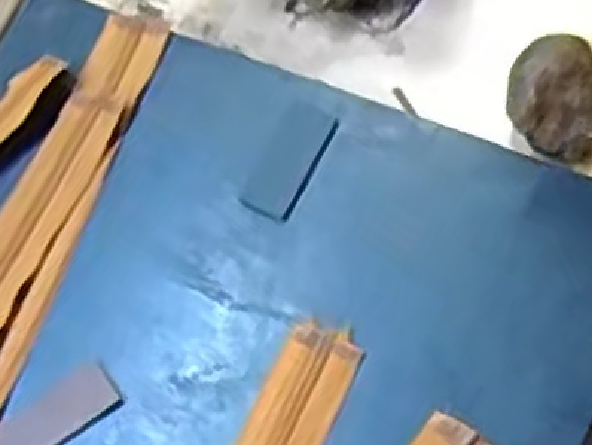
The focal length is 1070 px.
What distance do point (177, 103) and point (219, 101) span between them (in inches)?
0.70

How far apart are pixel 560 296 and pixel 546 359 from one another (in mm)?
26

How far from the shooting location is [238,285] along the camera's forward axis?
0.422 meters

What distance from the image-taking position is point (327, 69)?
1.580ft

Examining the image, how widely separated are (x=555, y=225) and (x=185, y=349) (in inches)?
5.96

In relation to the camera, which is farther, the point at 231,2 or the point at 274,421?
the point at 231,2

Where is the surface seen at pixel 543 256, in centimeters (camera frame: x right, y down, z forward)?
(9.6, 1.3, 40.8)

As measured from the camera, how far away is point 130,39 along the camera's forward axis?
473 mm

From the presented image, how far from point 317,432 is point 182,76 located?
0.547 ft

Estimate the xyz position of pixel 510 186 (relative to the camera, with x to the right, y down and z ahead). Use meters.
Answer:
(0.085, -0.014, 0.420)

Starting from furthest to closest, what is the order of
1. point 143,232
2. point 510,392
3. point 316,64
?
point 316,64
point 143,232
point 510,392

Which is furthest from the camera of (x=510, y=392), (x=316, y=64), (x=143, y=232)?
(x=316, y=64)

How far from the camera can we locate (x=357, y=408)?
391 millimetres

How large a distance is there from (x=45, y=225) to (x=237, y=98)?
93 mm

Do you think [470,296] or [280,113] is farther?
[280,113]

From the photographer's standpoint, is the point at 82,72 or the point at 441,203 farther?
the point at 82,72

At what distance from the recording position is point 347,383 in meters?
0.396

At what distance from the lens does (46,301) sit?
42.9cm

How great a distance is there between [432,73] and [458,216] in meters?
0.087

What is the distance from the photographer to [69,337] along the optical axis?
42.3 cm

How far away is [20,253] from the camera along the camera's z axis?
1.424 ft

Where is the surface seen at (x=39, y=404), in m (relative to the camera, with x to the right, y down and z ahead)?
(-0.097, 0.069, 0.416)

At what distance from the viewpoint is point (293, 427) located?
0.388 meters
